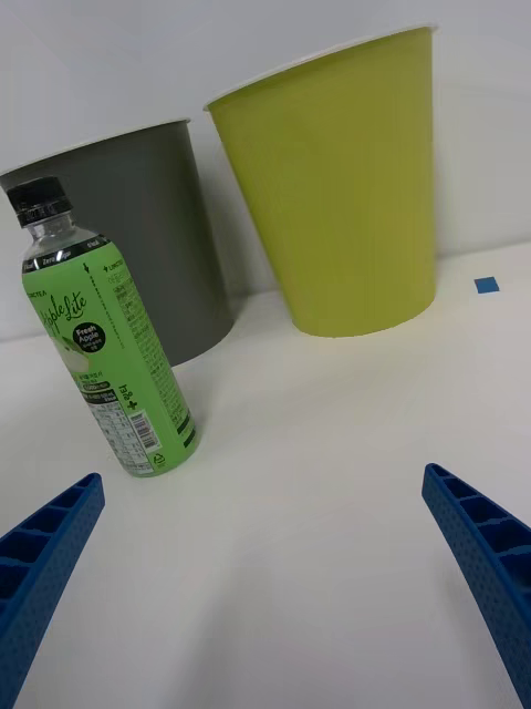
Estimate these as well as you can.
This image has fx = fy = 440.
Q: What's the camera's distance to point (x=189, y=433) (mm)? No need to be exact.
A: About 325 mm.
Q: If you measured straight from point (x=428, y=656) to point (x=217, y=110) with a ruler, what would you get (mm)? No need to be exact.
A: About 393 mm.
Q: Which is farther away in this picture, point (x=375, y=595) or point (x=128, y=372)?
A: Point (x=128, y=372).
